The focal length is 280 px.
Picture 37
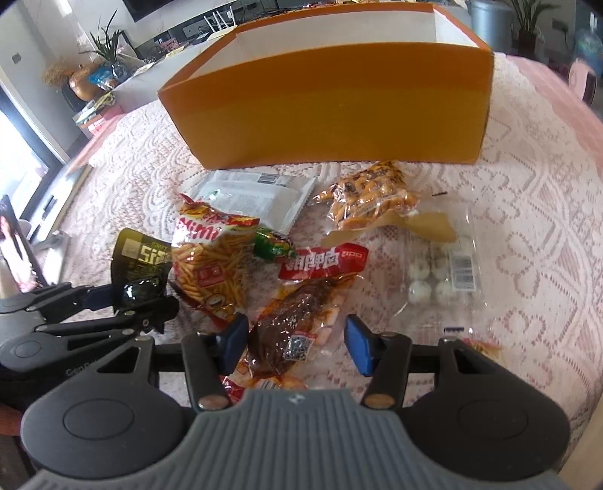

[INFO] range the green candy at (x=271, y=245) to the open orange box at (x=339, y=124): 11.8 cm
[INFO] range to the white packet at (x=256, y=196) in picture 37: 24.5 cm
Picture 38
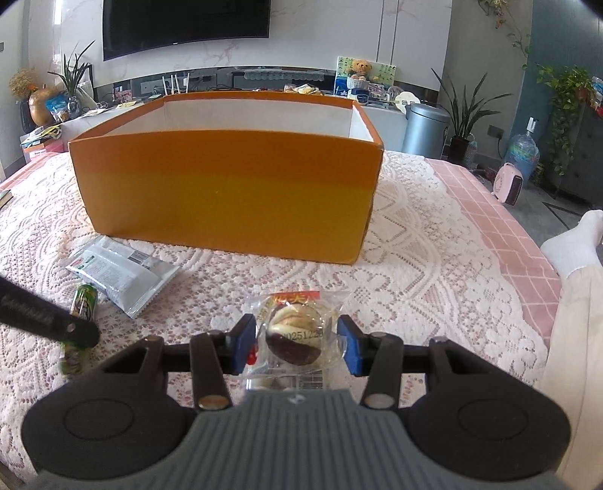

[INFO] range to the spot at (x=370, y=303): 22.5 cm
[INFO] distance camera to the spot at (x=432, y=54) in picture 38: 139.4 cm
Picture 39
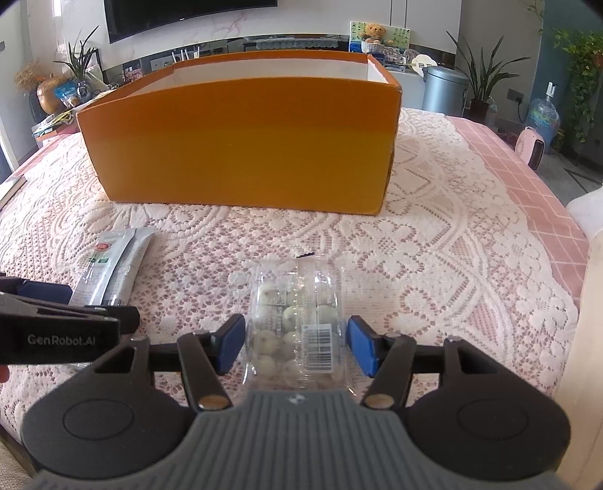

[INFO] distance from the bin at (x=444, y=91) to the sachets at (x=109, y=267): 161.0 cm
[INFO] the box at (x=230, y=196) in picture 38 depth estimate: 22.1 cm
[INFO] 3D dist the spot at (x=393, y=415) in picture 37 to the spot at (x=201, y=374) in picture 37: 4.9 cm
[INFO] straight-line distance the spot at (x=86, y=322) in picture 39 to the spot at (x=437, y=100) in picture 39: 166.6 cm
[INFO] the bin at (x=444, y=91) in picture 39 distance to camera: 116.9 cm
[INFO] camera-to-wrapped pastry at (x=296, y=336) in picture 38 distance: 12.9 cm
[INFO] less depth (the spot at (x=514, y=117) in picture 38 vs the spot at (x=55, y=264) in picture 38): the spot at (x=55, y=264) in picture 38
